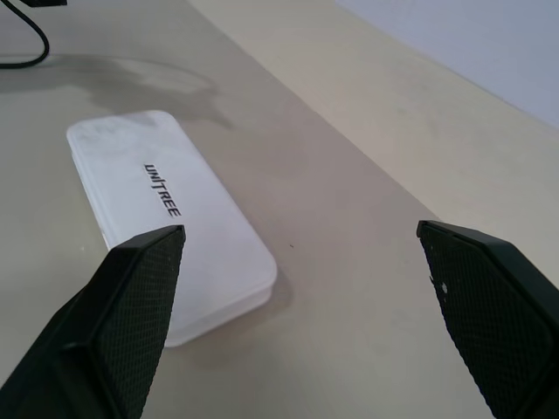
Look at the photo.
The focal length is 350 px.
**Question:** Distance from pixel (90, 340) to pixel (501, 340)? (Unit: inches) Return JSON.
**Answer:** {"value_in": 2.9}

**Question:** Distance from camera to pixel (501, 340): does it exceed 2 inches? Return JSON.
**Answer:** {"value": true}

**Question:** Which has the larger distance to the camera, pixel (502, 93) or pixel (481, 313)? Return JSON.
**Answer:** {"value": "pixel (502, 93)"}

